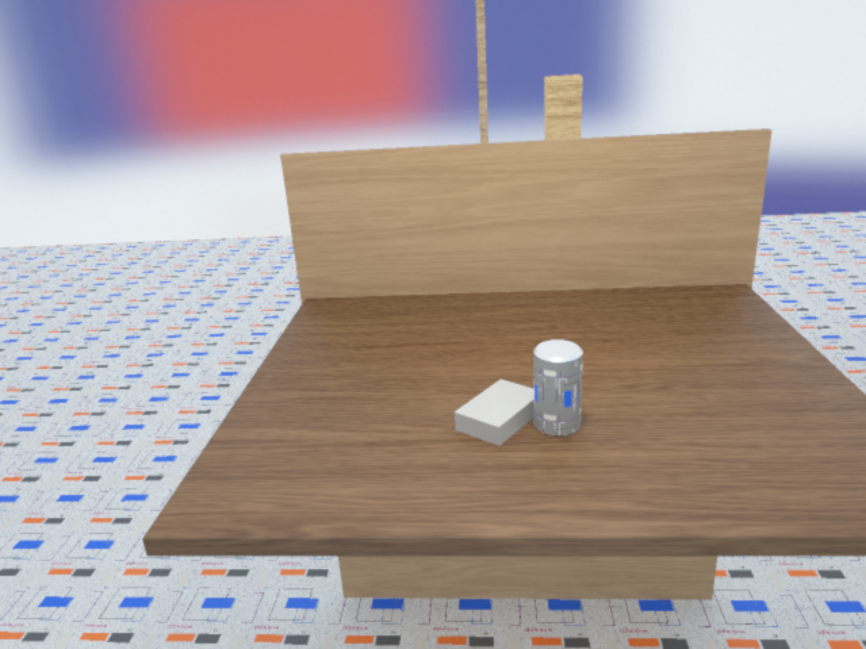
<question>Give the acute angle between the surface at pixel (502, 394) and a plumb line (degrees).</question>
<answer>90 deg</answer>
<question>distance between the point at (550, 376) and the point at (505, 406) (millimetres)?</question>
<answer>94 mm</answer>
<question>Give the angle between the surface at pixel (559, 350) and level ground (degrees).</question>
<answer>1 deg</answer>
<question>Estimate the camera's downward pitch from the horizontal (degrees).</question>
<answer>23 deg</answer>
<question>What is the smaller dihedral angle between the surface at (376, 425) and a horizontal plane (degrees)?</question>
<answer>0 deg</answer>
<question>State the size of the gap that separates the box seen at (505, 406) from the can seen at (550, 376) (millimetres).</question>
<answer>6 mm</answer>
